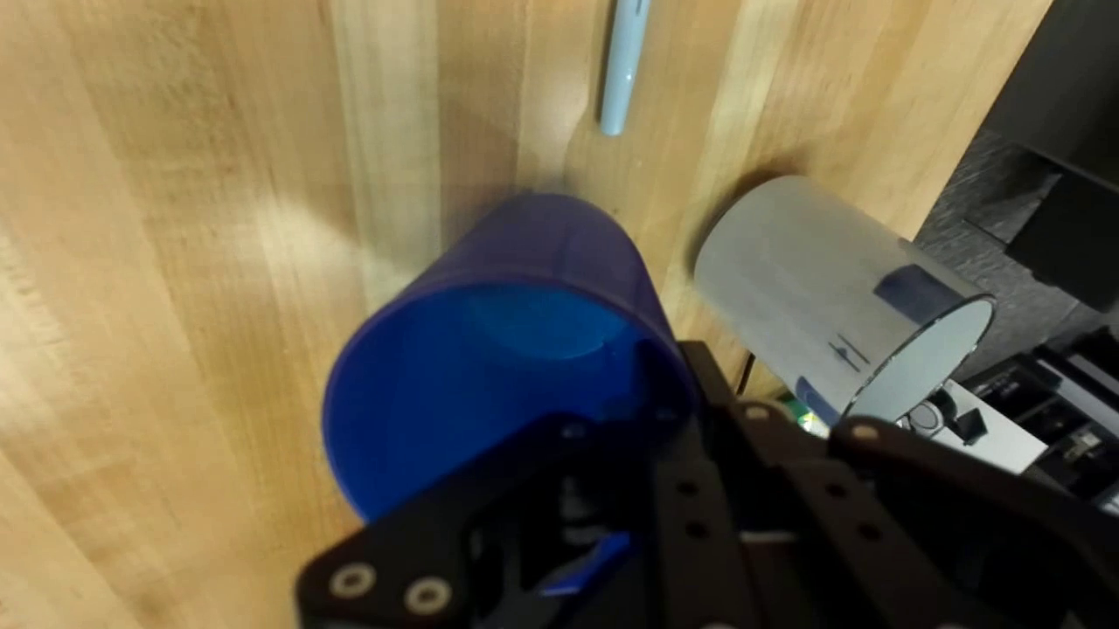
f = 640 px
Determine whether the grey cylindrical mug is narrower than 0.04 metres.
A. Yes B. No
B
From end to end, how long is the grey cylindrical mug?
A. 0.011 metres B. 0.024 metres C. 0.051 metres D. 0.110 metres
D
